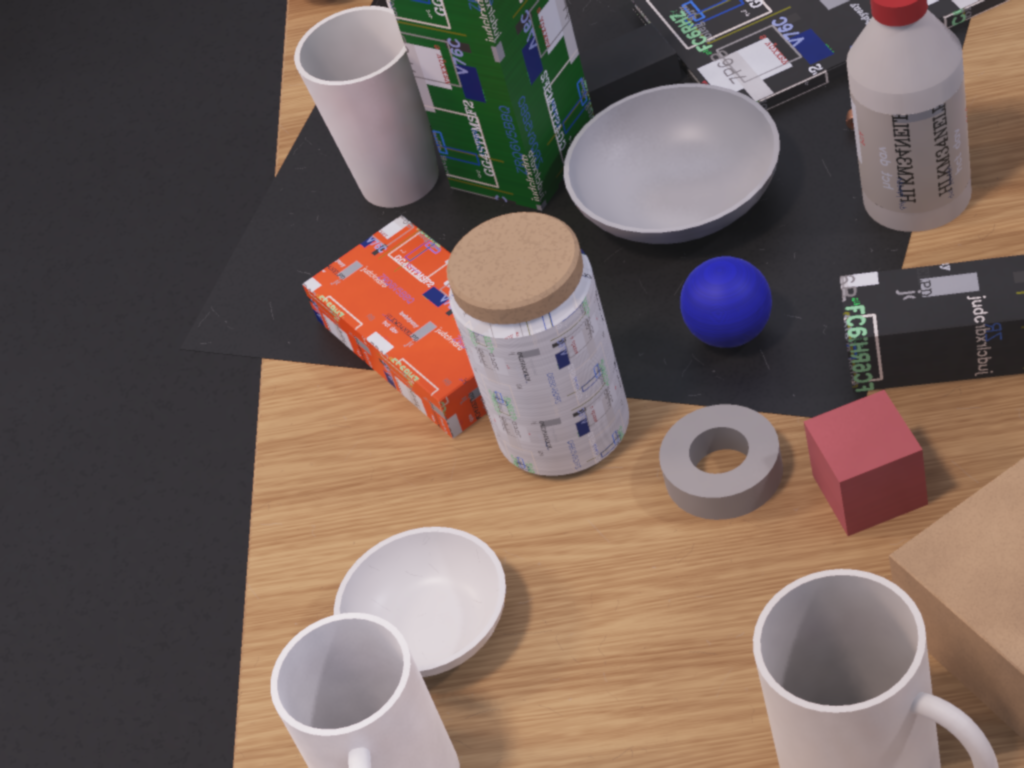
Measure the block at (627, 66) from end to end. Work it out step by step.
Real size ≈ 6.0 cm
Edge pixels: (586, 84), (672, 48)
Size in the image = √((672 − 586)² + (84 − 48)²) = 93 px
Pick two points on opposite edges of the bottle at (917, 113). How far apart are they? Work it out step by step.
Real size ≈ 6.2 cm
Edge pixels: (853, 119), (965, 110)
Size in the image = √((965 − 853)² + (119 − 110)²) = 112 px
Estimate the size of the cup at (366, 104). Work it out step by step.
Real size ≈ 12.6 cm
Edge pixels: (336, 13), (400, 205)
Size in the image = √((400 − 336)² + (205 − 13)²) = 202 px
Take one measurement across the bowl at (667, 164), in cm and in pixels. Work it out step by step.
Real size ≈ 12.9 cm
Edge pixels: (568, 190), (778, 137)
Size in the image = √((778 − 568)² + (190 − 137)²) = 217 px
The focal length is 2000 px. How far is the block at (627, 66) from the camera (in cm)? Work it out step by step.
Depth = focal length × real size ÷ size in the image = 2000 × 6.0 ÷ 93 = 129.0 cm
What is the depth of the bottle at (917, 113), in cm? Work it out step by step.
Depth = focal length × real size ÷ size in the image = 2000 × 6.2 ÷ 112 = 110.7 cm
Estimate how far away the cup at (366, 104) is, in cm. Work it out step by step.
Depth = focal length × real size ÷ size in the image = 2000 × 12.6 ÷ 202 = 124.8 cm
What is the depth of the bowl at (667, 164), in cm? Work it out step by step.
Depth = focal length × real size ÷ size in the image = 2000 × 12.9 ÷ 217 = 118.9 cm
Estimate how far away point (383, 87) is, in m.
1.191
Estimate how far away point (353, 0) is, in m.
1.430
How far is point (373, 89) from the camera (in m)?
1.189
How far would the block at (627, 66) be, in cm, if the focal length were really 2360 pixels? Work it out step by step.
Depth = focal length × real size ÷ size in the image = 2360 × 6.0 ÷ 93 = 152.3 cm
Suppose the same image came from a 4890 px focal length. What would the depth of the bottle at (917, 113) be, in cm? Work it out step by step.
Depth = focal length × real size ÷ size in the image = 4890 × 6.2 ÷ 112 = 270.7 cm
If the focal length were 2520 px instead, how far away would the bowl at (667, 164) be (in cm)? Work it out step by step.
Depth = focal length × real size ÷ size in the image = 2520 × 12.9 ÷ 217 = 149.8 cm
